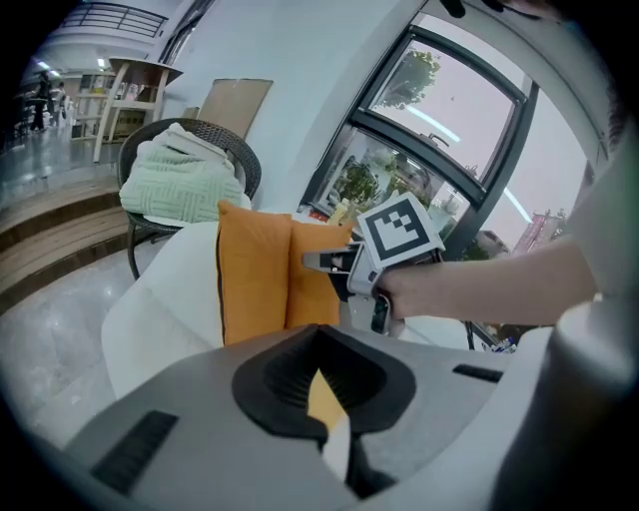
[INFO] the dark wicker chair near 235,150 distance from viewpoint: 57.4 centimetres
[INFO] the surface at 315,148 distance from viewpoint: 66.3 centimetres
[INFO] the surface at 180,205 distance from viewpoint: 30.0 centimetres
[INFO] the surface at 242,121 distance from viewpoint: 61.2 centimetres
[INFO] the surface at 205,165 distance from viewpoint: 37.4 centimetres
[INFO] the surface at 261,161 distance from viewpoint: 66.5 centimetres
